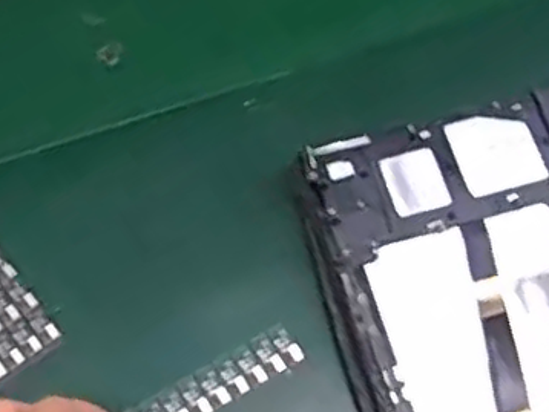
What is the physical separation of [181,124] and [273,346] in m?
0.134

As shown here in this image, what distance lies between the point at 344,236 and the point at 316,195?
1.03 inches

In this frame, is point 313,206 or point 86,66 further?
point 86,66

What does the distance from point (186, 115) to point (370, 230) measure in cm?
12.3

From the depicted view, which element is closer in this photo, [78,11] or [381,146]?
[381,146]

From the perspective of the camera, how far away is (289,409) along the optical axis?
1.490 feet

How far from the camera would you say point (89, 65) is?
0.531m

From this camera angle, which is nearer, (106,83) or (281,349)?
(281,349)

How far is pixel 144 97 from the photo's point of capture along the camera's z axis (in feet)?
1.704

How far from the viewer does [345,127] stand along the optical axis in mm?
506

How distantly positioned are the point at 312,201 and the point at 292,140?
5.1 cm

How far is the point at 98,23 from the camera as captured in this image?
0.542 m

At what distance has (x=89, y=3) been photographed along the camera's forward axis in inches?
21.60

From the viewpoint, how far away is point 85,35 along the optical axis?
1.768 feet

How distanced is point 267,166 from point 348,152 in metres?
0.053

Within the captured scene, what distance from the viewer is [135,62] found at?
20.87 inches

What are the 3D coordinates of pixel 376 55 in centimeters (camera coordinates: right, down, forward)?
(5.6, -8.2, 51.3)

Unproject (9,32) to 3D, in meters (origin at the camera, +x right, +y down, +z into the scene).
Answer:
(-0.153, -0.100, 0.542)

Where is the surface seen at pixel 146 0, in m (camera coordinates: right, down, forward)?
(-0.074, -0.119, 0.545)

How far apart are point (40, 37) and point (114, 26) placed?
0.141 feet

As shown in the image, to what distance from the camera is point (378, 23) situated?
53.2cm
